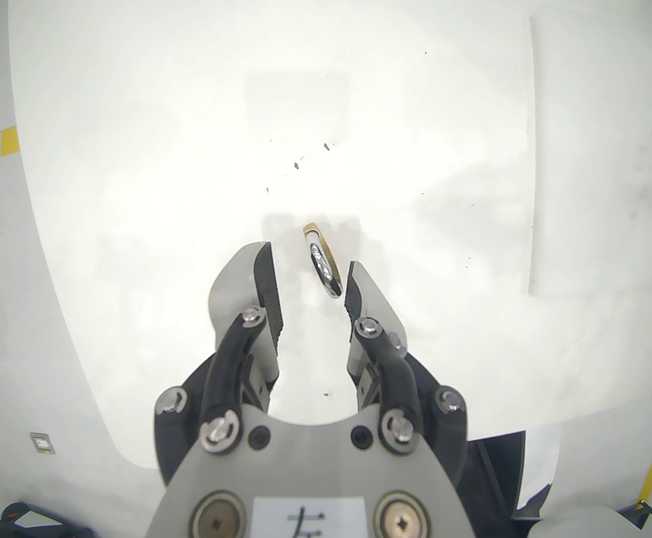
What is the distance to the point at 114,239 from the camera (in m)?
0.178

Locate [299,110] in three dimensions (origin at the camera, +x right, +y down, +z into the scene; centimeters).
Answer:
(-1.2, -10.6, 16.1)

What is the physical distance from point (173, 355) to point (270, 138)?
0.186 metres

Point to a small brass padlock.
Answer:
(321,257)

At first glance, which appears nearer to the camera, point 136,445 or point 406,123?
point 406,123

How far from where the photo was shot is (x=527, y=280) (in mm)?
182

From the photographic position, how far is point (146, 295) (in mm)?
187

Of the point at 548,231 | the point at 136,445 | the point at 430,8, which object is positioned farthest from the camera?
the point at 136,445

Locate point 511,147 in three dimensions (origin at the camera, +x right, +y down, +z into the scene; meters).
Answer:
(0.136, -0.085, 0.163)

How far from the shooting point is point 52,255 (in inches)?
7.10

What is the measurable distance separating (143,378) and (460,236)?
28.2cm

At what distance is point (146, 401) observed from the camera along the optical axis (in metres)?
0.208

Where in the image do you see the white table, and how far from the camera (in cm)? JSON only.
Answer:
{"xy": [152, 152], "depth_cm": 16.6}

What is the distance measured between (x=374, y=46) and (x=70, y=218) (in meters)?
0.252

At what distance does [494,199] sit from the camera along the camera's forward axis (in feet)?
0.559

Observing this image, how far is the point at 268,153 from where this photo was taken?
6.55 inches

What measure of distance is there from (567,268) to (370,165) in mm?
174

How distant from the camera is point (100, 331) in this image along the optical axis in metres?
0.193
